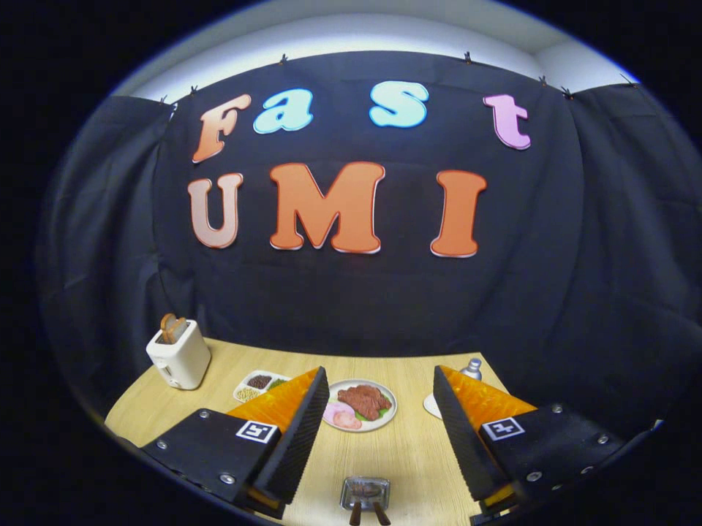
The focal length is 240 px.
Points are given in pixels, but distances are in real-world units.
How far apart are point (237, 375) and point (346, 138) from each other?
0.900 meters

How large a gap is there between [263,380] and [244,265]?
0.471 m

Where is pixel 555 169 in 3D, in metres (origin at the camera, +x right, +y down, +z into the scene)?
(0.679, -0.389, 0.530)

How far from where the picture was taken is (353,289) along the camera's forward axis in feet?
2.547

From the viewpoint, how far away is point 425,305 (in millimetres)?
750

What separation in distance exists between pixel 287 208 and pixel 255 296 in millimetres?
402

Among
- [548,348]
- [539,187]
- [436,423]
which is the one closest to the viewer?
[436,423]

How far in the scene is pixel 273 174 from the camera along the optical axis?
701 millimetres

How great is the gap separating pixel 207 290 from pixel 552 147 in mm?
1518

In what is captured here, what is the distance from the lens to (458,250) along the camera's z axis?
68.2 cm

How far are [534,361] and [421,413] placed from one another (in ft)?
2.239

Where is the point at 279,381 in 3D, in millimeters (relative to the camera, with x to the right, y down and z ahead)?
(-219, 389, 596)

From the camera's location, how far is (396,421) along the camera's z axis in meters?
0.445

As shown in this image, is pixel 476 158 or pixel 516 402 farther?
pixel 476 158

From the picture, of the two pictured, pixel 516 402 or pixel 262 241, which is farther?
pixel 262 241

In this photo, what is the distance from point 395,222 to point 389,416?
1.989 feet

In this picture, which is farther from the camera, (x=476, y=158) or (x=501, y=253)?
(x=501, y=253)

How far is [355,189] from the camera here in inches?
26.69

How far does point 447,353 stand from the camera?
2.611 feet

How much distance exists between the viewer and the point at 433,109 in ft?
1.823

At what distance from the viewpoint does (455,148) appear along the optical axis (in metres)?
0.589

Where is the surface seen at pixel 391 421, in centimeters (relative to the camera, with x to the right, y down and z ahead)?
(8.3, 43.2, 44.6)

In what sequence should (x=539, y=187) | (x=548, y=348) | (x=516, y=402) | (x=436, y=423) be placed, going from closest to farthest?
1. (x=516, y=402)
2. (x=436, y=423)
3. (x=539, y=187)
4. (x=548, y=348)
